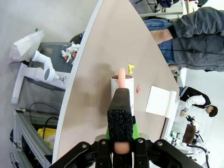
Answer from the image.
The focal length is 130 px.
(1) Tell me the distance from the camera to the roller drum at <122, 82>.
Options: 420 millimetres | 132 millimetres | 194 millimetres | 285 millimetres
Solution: 194 millimetres
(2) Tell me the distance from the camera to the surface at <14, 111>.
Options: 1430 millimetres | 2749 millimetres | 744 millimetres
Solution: 744 millimetres
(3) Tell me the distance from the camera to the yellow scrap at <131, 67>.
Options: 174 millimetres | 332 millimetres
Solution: 332 millimetres
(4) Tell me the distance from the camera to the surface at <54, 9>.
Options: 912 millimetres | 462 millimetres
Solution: 912 millimetres
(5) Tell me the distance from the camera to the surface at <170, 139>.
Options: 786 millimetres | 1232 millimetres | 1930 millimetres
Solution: 1930 millimetres
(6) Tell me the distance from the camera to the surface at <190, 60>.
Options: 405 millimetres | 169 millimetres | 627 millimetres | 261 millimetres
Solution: 627 millimetres
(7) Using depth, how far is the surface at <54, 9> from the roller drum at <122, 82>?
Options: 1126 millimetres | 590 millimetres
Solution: 1126 millimetres
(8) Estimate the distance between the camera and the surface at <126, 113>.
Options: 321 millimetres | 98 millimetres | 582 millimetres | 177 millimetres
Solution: 98 millimetres
